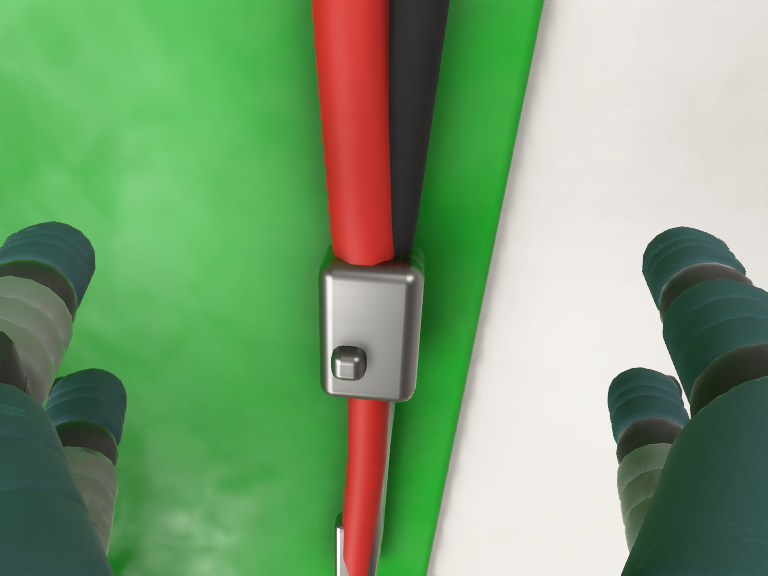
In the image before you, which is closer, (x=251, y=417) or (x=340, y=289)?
(x=340, y=289)

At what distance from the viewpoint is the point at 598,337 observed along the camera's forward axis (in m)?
0.235

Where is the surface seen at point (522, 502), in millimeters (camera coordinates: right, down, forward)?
(70, 109, 281)

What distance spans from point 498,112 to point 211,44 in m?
0.092

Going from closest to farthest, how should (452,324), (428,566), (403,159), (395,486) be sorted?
(403,159)
(452,324)
(395,486)
(428,566)

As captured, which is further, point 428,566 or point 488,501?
point 428,566

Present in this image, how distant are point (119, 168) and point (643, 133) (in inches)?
7.14

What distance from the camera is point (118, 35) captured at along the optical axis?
16.8cm

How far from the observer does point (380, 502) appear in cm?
24.1

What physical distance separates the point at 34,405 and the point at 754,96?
0.735 ft

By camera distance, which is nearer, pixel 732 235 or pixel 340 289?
pixel 340 289

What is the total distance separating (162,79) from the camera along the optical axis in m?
0.174

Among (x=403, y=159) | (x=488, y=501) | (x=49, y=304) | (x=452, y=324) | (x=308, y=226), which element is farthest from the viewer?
(x=488, y=501)

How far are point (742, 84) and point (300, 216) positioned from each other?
158mm

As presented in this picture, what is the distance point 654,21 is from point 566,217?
0.069m

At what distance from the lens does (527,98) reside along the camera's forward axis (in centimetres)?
18.9

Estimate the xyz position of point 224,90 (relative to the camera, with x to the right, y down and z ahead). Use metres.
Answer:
(-0.051, -0.063, 0.176)

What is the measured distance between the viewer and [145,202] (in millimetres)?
193

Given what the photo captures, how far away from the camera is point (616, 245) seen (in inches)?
8.48

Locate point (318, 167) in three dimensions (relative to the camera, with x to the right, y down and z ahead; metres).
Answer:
(-0.022, -0.041, 0.188)

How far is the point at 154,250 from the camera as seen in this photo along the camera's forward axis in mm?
201

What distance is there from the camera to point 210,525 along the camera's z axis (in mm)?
270

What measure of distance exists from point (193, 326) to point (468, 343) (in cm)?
10.9
